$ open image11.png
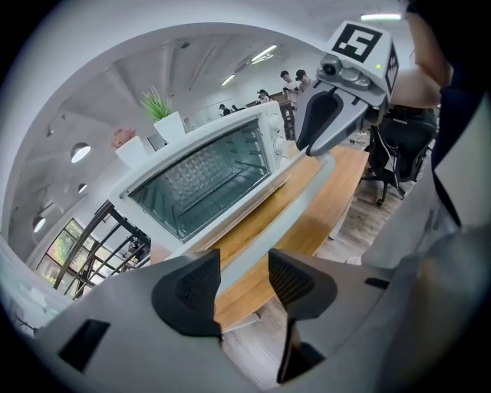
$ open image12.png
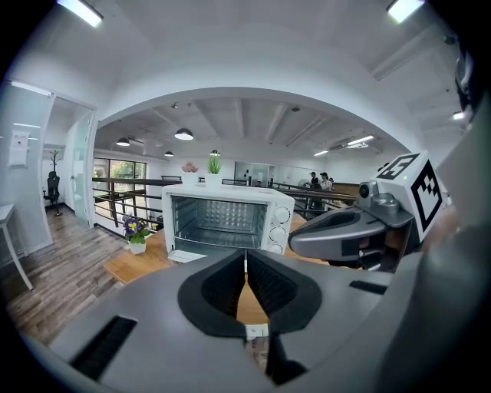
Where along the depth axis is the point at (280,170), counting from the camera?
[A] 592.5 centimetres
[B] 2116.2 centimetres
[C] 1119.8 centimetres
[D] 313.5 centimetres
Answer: A
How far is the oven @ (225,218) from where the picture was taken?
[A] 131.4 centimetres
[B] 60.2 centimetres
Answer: B
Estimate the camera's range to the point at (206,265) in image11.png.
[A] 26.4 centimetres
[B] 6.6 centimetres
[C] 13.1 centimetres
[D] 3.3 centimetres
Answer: B
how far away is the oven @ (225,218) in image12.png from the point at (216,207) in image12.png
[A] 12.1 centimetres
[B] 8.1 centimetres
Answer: B
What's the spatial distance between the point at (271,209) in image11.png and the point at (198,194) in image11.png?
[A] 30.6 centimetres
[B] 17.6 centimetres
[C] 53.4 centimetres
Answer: A
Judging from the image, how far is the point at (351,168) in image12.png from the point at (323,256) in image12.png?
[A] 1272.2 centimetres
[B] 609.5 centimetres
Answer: B
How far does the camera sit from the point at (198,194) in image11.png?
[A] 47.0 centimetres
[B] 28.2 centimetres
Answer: A
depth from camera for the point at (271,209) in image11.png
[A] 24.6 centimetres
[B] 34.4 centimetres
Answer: B
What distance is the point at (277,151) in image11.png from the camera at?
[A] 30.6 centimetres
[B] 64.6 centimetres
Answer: A
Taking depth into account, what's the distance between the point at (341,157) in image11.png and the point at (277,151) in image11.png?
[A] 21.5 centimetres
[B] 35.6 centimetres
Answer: B
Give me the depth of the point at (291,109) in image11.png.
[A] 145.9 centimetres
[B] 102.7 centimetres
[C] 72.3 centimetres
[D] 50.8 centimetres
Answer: A
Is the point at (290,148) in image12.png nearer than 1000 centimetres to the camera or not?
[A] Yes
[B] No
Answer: A
